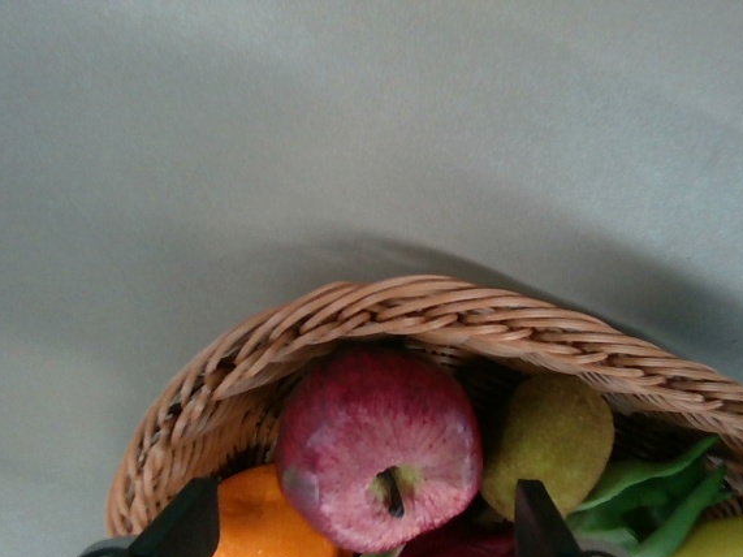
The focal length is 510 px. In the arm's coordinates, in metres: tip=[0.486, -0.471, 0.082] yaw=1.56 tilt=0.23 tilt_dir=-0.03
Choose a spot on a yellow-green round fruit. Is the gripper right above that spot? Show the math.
Yellow-green round fruit: at (554, 432)
Going straight down, the gripper lands at: (366, 508)
Gap right in the picture ≈ 0.069 m
Gap up in the picture ≈ 0.009 m
Picture right, in the arm's axes = (cos(yaw), sin(yaw)) = (cos(1.56), sin(1.56)) = (0.011, 1.000)
Picture up, in the arm's axes = (-sin(yaw), cos(yaw)) = (-1.000, 0.011)
Move = gap right * picture right + gap up * picture up = 0.069 * (0.011, 1.000) + 0.009 * (-1.000, 0.011) = (-0.008, 0.069) m
Goal = tip + move = (0.486, -0.471) + (-0.008, 0.069) = (0.478, -0.402) m
Length of the move = sqrt((-0.008)^2 + 0.069^2) = 0.069 m
Lined up (within 0.02 m)? 0.069 >= 0.02, so no
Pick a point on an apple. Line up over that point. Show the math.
Apple: at (378, 461)
Going straight down, the gripper lands at: (366, 508)
Gap right in the picture ≈ 0.004 m
Gap up in the picture ≈ 0.017 m
Picture right, in the arm's axes = (cos(yaw), sin(yaw)) = (cos(1.56), sin(1.56)) = (0.011, 1.000)
Picture up, in the arm's axes = (-sin(yaw), cos(yaw)) = (-1.000, 0.011)
Move = gap right * picture right + gap up * picture up = 0.004 * (0.011, 1.000) + 0.017 * (-1.000, 0.011) = (-0.017, 0.004) m
Goal = tip + move = (0.486, -0.471) + (-0.017, 0.004) = (0.469, -0.467) m
Length of the move = sqrt((-0.017)^2 + 0.004^2) = 0.017 m
Lined up before the move (within 0.02 m)? 0.017 < 0.02, so yes
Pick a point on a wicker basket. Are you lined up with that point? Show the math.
Wicker basket: at (210, 426)
Going straight down, the gripper lands at: (366, 508)
Gap right in the picture ≈ -0.065 m
Gap up in the picture ≈ 0.006 m
Picture right, in the arm's axes = (cos(yaw), sin(yaw)) = (cos(1.56), sin(1.56)) = (0.011, 1.000)
Picture up, in the arm's axes = (-sin(yaw), cos(yaw)) = (-1.000, 0.011)
Move = gap right * picture right + gap up * picture up = -0.065 * (0.011, 1.000) + 0.006 * (-1.000, 0.011) = (-0.007, -0.065) m
Goal = tip + move = (0.486, -0.471) + (-0.007, -0.065) = (0.479, -0.536) m
Length of the move = sqrt((-0.007)^2 + (-0.065)^2) = 0.065 m
Lined up (within 0.02 m)? 0.065 >= 0.02, so no
